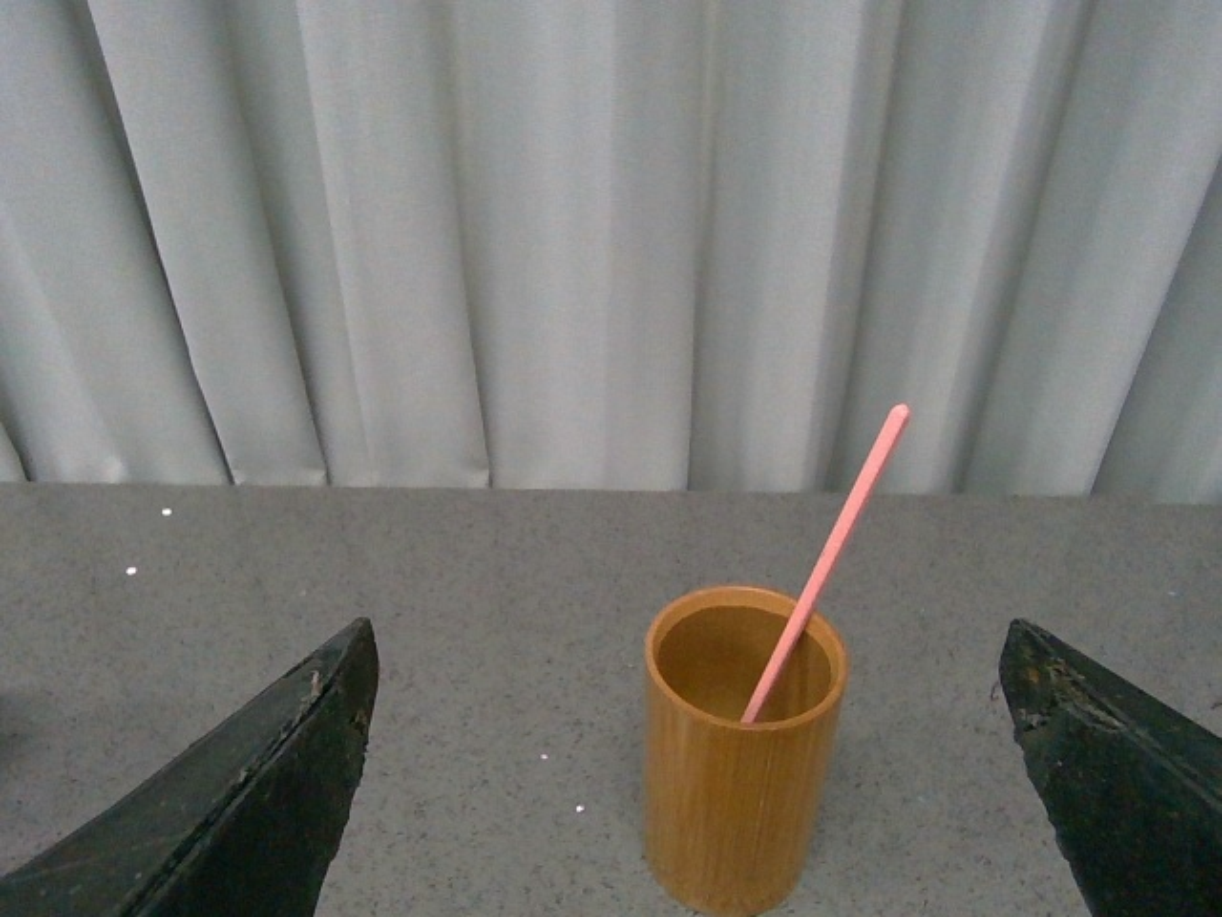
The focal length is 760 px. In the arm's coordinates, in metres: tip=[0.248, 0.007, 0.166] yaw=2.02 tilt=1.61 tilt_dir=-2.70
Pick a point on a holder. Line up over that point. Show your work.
Holder: at (741, 786)
Where the gripper would land: below the image
Gap right in the image ≈ 0.037 m
Gap up in the image ≈ 0.125 m
Image right, in the arm's axes = (cos(yaw), sin(yaw)) = (cos(2.02), sin(2.02)) = (-0.434, 0.901)
Image up, in the arm's axes = (-sin(yaw), cos(yaw)) = (-0.901, -0.434)
Move = gap right × image right + gap up × image up = 0.037 × (-0.434, 0.901) + 0.125 × (-0.901, -0.434) = (-0.129, -0.021) m
Goal = tip + move = (0.248, 0.007) + (-0.129, -0.021) = (0.119, -0.014) m
Length of the move = √((-0.129)² + (-0.021)²) = 0.131 m
Lined up before moving (within 0.02 m)? 0.131 ≥ 0.02, so no
